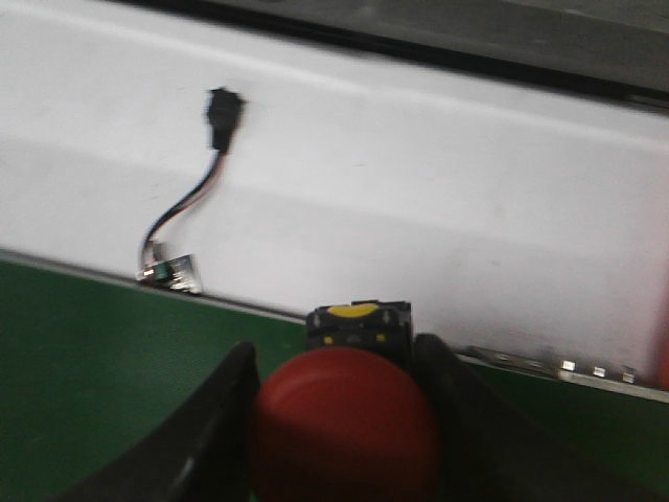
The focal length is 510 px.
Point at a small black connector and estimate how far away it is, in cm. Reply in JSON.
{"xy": [226, 105], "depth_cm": 33.2}
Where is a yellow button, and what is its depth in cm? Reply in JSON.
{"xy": [363, 309], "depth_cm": 10.5}
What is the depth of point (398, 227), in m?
0.327
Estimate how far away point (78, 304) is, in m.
0.265
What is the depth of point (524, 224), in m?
0.321
